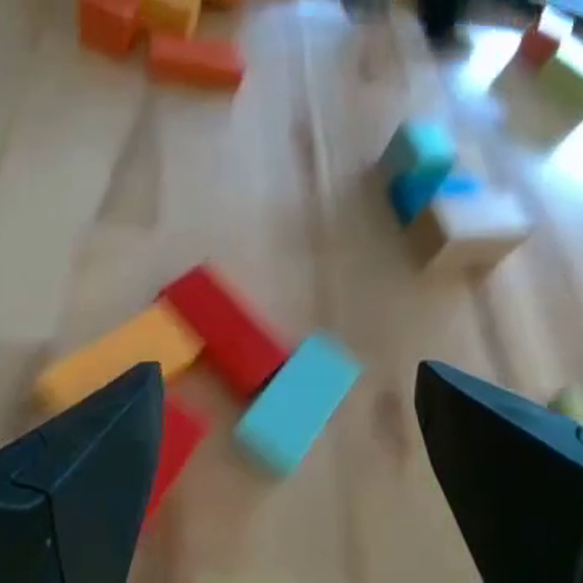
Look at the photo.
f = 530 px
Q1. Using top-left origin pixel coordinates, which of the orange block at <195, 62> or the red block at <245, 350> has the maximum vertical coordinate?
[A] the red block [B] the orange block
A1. [A]

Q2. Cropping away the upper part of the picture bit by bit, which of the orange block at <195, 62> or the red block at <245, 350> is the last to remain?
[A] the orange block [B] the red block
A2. [B]

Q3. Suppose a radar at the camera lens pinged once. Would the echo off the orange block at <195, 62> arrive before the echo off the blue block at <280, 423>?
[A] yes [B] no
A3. [B]

